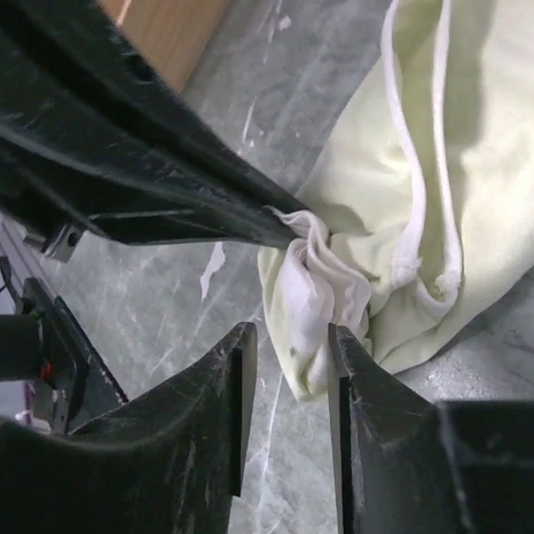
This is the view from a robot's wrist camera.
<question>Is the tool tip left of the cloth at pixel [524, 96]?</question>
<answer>yep</answer>
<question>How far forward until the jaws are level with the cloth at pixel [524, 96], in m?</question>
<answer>about 0.051 m</answer>
